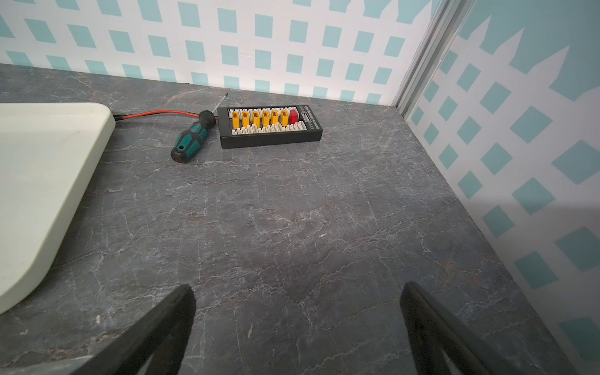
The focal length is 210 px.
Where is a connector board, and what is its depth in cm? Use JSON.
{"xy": [286, 124], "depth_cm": 31.6}
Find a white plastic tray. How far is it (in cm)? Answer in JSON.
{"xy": [53, 137], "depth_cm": 25.0}
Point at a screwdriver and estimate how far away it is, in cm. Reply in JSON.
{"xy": [190, 138], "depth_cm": 25.2}
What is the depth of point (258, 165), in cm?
27.3
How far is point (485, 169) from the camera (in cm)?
29.0
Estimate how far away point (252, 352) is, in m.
0.150
